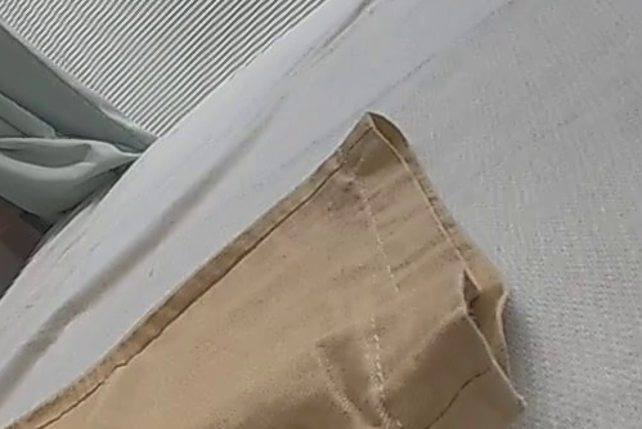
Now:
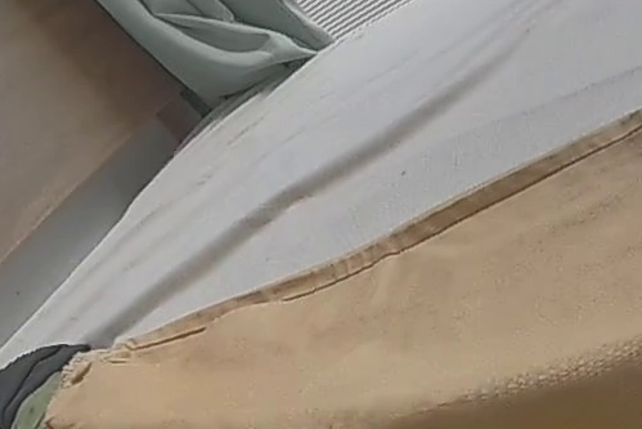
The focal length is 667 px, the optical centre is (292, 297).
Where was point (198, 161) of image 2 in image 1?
[31, 284]
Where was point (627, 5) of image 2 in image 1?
[368, 51]
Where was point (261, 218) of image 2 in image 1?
[44, 340]
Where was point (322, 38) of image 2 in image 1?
[143, 138]
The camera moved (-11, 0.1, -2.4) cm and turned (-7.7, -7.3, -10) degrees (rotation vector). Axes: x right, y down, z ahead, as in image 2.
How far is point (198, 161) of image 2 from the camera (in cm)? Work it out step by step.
Match in image 1: (31, 284)
Lens distortion: too large to triangulate
Depth by eye ≈ 107.7 cm
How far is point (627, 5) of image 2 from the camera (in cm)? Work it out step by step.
Match in image 1: (368, 51)
Lens distortion: too large to triangulate
Depth by eye ≈ 46.2 cm
